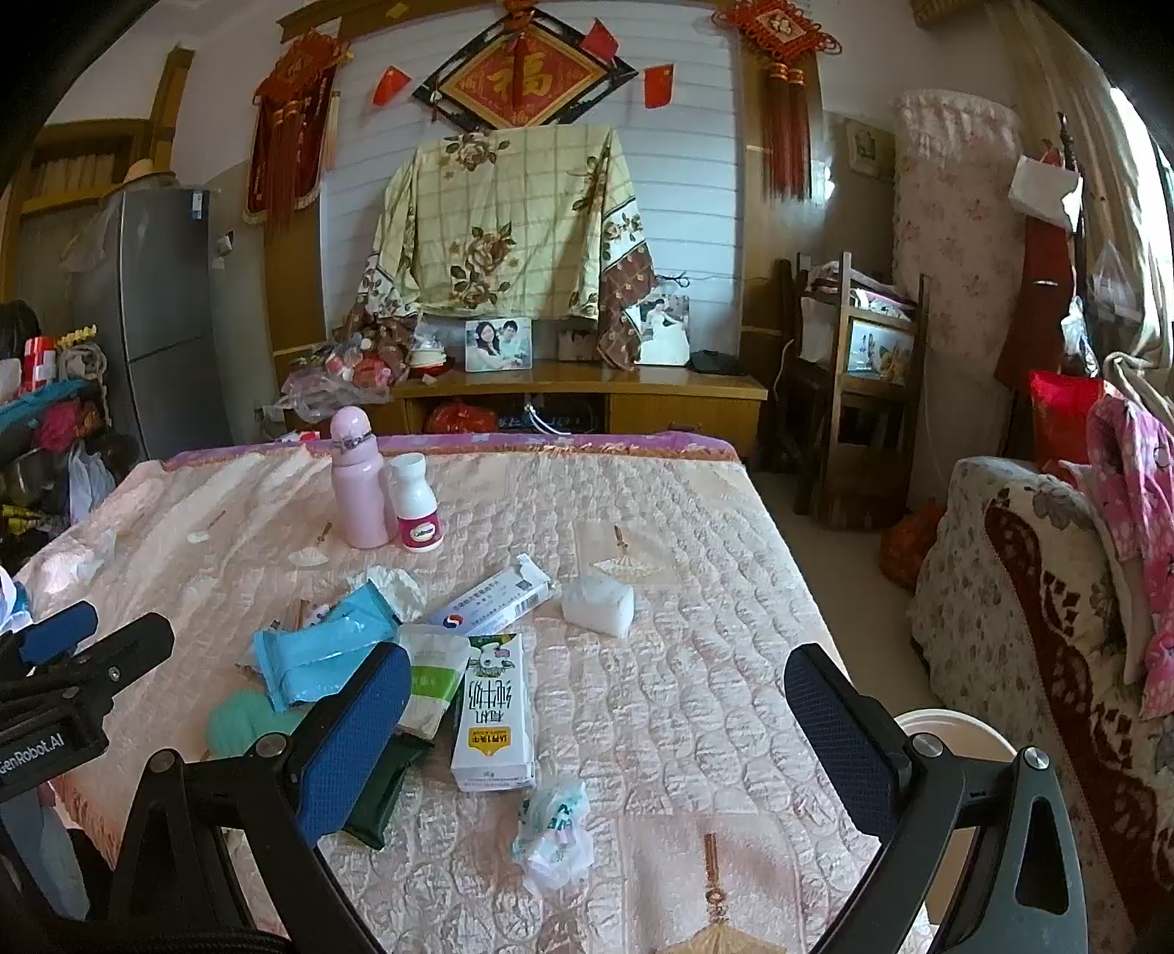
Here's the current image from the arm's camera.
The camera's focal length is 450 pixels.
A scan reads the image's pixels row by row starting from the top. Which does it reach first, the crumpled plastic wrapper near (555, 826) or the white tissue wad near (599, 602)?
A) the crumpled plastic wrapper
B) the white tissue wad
B)

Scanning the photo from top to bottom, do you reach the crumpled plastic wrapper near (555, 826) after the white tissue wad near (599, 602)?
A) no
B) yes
B)

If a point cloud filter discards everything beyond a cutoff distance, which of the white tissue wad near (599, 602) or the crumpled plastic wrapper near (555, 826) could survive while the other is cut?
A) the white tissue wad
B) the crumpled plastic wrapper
B)

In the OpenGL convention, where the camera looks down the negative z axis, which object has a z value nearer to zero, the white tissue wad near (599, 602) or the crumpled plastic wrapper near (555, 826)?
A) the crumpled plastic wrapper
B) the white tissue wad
A)

